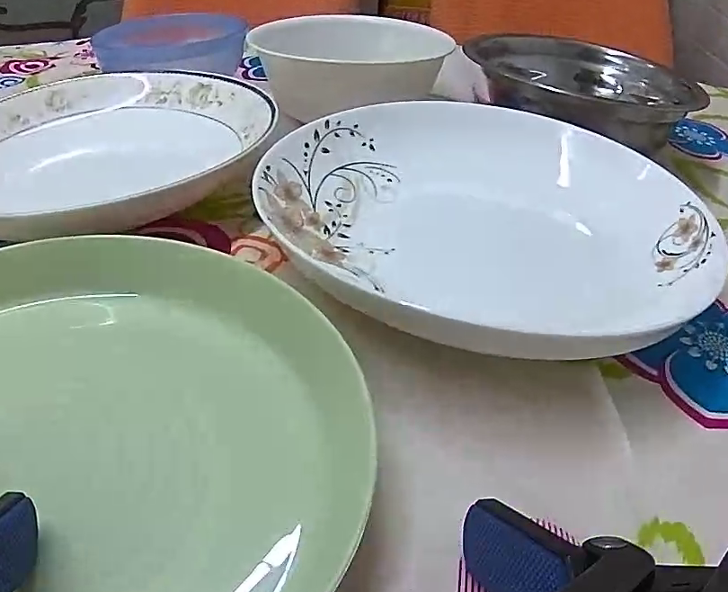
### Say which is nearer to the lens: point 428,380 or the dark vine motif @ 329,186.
point 428,380

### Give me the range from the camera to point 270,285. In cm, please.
20.5

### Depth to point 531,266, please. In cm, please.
26.1

